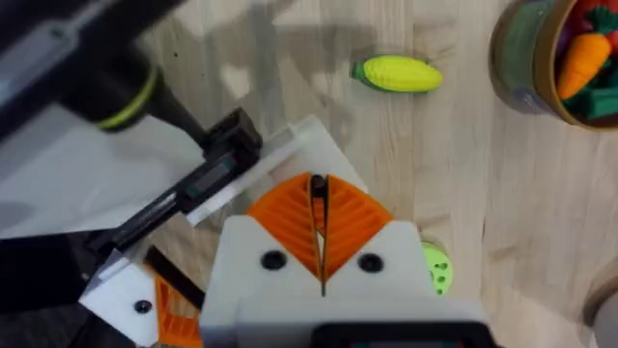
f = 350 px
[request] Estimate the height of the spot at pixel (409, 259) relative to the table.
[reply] 0.275 meters.
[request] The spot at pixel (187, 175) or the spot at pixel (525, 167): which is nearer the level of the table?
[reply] The spot at pixel (525, 167).
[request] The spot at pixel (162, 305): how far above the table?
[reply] 0.178 meters.
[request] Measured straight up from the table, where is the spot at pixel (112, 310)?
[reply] 0.187 meters.
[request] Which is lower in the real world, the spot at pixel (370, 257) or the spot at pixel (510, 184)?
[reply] The spot at pixel (510, 184).
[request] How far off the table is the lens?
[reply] 0.367 meters.
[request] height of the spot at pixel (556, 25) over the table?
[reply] 0.093 meters.
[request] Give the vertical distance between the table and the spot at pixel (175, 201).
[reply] 0.194 meters.
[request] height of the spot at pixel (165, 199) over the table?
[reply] 0.195 meters.
